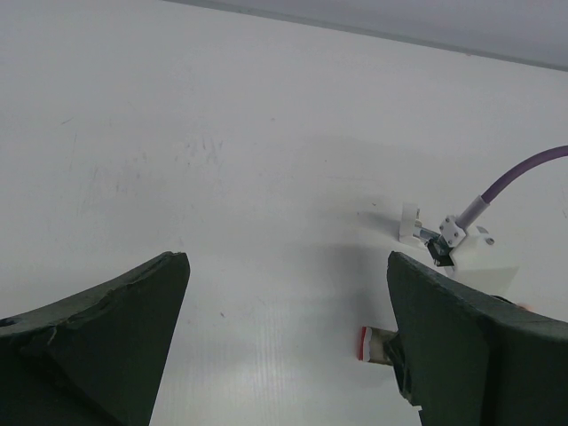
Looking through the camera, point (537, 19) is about 55 centimetres away.
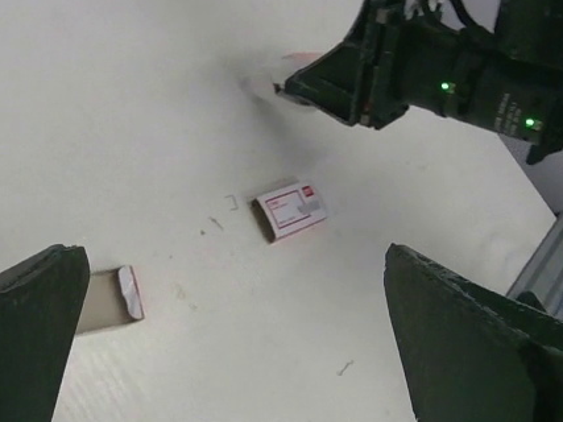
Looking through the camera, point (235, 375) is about 37 centimetres away.
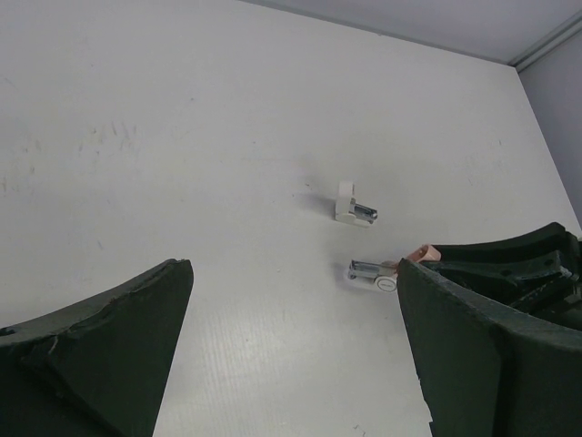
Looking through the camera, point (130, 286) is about 11 centimetres away.
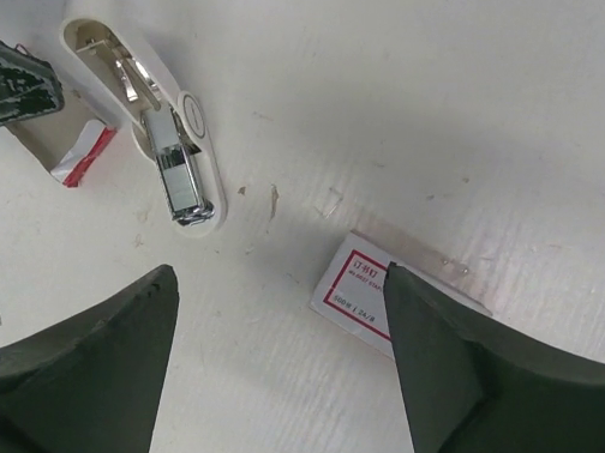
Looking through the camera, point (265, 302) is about 22 centimetres away.
